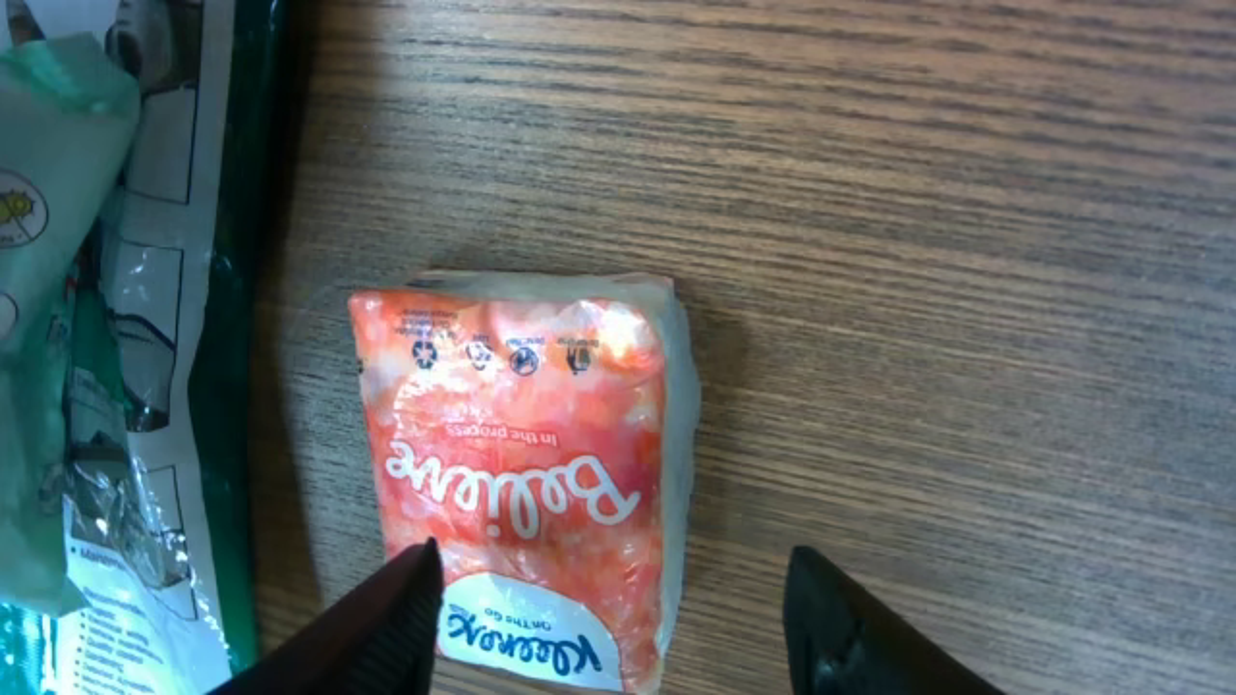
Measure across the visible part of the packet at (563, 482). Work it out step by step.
Real size ≈ 5.6 cm
Endpoints: (375, 480), (689, 484)
Size in the image = √((689 − 375)² + (484 − 480)²) = 314 px
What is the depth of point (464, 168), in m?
0.12
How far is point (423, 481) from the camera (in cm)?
10.7
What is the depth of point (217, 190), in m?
0.12
